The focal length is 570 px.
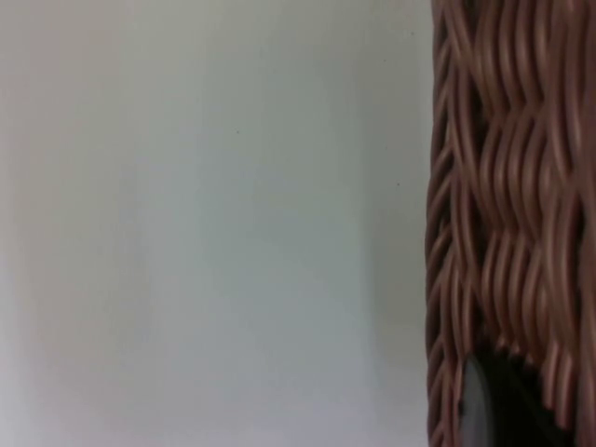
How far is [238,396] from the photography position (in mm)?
291

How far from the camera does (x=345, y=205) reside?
1.025 feet

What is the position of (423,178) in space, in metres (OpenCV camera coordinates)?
(0.071, -0.032, 0.333)

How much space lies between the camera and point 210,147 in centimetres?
27.9

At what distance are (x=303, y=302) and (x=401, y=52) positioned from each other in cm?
15.1

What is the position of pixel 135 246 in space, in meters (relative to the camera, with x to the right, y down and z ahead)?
(-0.077, 0.006, 0.265)

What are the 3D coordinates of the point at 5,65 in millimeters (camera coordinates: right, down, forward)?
(-124, -70, 241)

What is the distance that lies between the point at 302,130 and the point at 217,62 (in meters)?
0.055

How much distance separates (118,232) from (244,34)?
4.52 inches

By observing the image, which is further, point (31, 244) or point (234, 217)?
point (234, 217)

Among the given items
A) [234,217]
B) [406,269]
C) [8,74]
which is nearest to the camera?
[8,74]

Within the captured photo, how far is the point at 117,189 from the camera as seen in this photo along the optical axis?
261 millimetres

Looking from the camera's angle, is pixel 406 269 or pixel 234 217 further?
pixel 406 269

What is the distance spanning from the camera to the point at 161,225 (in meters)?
0.270

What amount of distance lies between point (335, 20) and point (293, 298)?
0.150m

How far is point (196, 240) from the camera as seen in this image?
0.277 metres

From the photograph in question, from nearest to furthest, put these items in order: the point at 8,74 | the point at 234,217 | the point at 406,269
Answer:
1. the point at 8,74
2. the point at 234,217
3. the point at 406,269

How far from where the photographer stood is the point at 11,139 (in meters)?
0.243

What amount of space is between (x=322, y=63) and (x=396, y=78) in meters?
0.047

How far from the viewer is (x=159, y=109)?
0.268m

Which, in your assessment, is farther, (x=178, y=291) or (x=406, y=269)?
(x=406, y=269)

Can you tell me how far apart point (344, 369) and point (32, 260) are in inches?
6.61

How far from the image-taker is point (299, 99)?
29.9 cm
